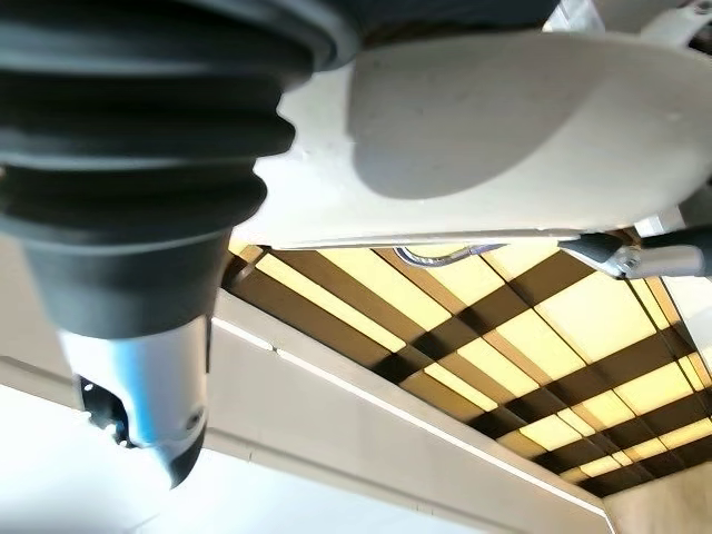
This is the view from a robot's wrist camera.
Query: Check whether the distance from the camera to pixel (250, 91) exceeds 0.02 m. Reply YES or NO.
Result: YES
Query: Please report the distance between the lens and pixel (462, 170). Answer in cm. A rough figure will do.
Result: 10 cm
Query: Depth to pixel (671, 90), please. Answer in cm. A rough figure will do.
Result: 9 cm
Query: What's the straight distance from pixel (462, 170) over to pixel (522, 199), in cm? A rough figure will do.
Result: 3 cm
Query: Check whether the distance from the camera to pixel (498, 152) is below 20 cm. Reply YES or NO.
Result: YES
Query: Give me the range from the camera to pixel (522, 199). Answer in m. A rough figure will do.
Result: 0.11 m
